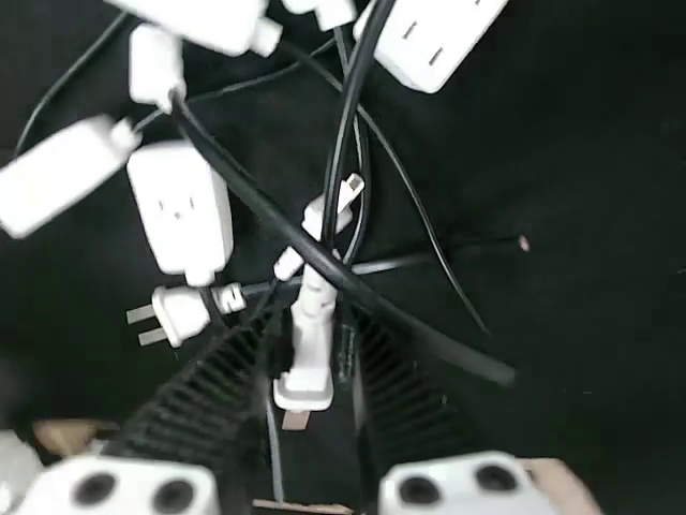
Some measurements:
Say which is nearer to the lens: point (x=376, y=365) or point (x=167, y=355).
Between point (x=376, y=365) and point (x=167, y=355), the one that comes first in depth is point (x=376, y=365).
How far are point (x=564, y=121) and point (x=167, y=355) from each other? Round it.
Going straight from point (x=564, y=121) to point (x=167, y=355) covers 0.20 m.
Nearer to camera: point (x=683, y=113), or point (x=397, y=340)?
Comparing how far point (x=683, y=113) and point (x=397, y=340) are from the camera, the nearer is point (x=397, y=340).
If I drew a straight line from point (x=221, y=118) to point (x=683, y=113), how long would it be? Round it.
Straight-line distance, point (x=221, y=118) to point (x=683, y=113): 0.17 m.
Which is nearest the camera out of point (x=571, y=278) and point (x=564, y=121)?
From the camera's viewpoint, the closer of point (x=571, y=278) and point (x=564, y=121) is point (x=564, y=121).
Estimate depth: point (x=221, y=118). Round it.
The picture puts point (x=221, y=118) at a depth of 0.18 m.
